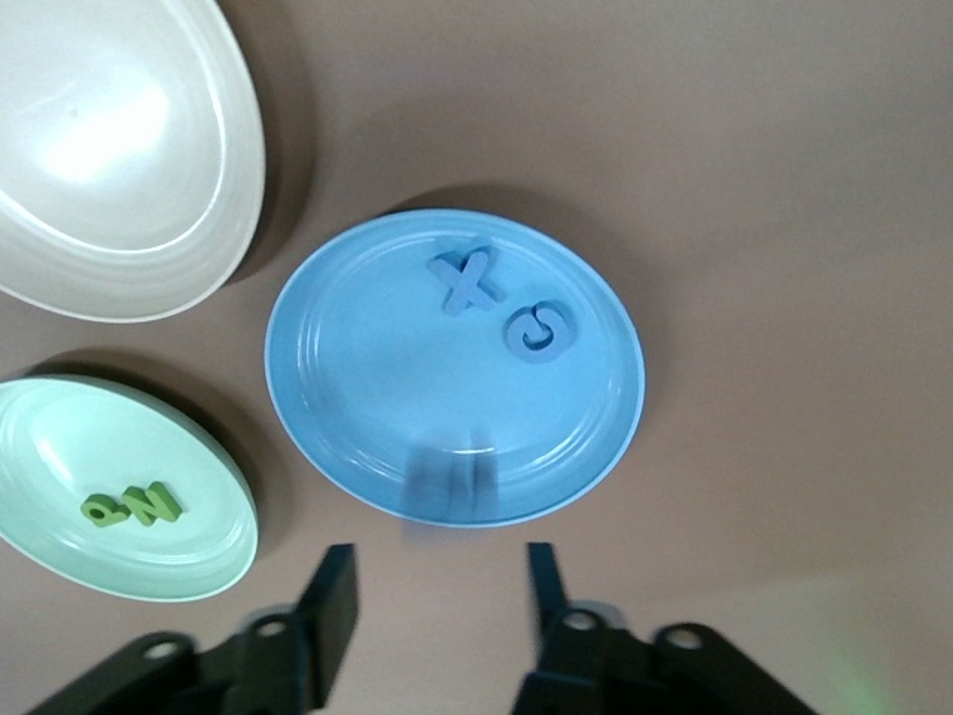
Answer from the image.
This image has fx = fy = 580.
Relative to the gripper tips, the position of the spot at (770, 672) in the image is lower.
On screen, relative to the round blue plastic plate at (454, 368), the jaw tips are lower.
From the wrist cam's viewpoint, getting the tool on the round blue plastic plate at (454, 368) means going up.
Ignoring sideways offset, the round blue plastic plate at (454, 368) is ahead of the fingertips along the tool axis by 16.1 centimeters.
